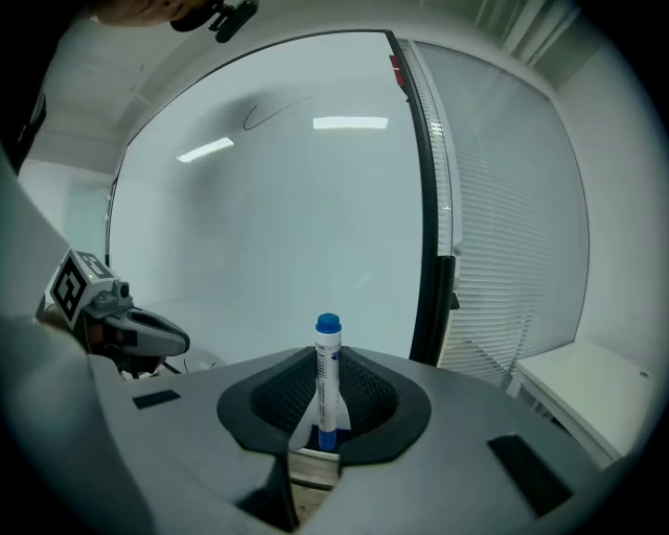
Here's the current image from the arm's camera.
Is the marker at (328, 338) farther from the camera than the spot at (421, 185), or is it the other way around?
The spot at (421, 185).
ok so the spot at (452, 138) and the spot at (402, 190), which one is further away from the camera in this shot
The spot at (452, 138).
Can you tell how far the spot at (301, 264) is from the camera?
Approx. 19.9 cm.
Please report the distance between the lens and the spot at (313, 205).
Approx. 19.2 cm.
